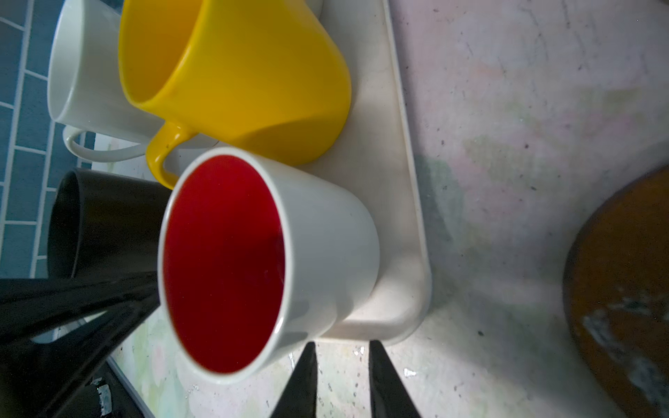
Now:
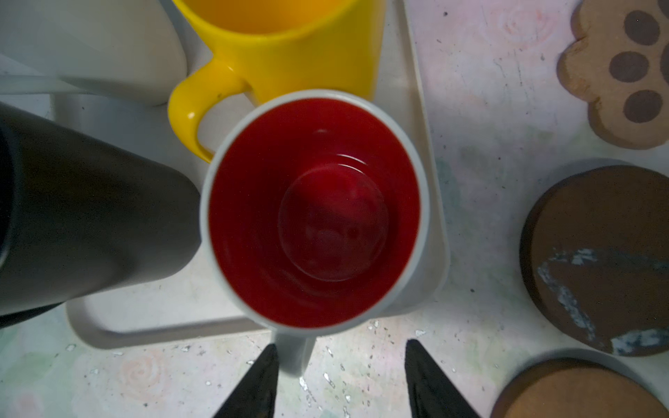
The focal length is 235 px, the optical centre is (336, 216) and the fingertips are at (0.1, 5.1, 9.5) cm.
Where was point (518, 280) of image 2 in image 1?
[559, 332]
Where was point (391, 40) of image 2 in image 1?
[377, 32]
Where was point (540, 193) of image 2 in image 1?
[607, 193]
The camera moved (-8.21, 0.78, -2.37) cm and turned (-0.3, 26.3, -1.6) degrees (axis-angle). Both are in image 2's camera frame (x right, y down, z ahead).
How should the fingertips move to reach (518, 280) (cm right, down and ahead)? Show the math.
In image 1: (559, 332)
Lens distortion: small
With the camera's turn undone = (559, 332) rotated by (0.3, -26.3, 1.6) degrees = (406, 306)
Parallax in x = 406 − 518 = -112 px
Pixels from centre = 406 − 336 = 70 px
Depth = (focal length × move right − pixels from centre × move ahead) / parallax = (235 × (-8.21) − 70 × (-2.37)) / (-112) = (-1929.35 − (-165.9)) / (-112) = -1763.45 / (-112) = 15.7 cm
Right of the camera ≈ 12.1 cm
Down from the camera ≈ 4.0 cm
Offset = (right, down, depth) − fingertips = (12.1, 4.0, 15.7) − (0.1, 5.1, 9.5) = (12.0, -1.1, 6.2) cm
Would the fingertips close on that exact spot? no
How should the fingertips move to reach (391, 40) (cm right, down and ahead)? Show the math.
In image 1: (377, 32)
Lens distortion: small
With the camera's turn undone = (377, 32) rotated by (0.3, -26.3, 1.6) degrees = (272, 26)
Parallax in x = 272 − 391 = -119 px
Pixels from centre = 272 − 336 = -64 px
Depth = (focal length × move right − pixels from centre × move ahead) / parallax = (235 × (-8.21) − (-64) × (-2.37)) / (-119) = (-1929.35 − 151.68) / (-119) = -2081.03 / (-119) = 17.5 cm
Right of the camera ≈ 4.0 cm
Down from the camera ≈ -12.2 cm
Offset = (right, down, depth) − fingertips = (4.0, -12.2, 17.5) − (0.1, 5.1, 9.5) = (3.9, -17.3, 8.0) cm
Would the fingertips close on that exact spot? no
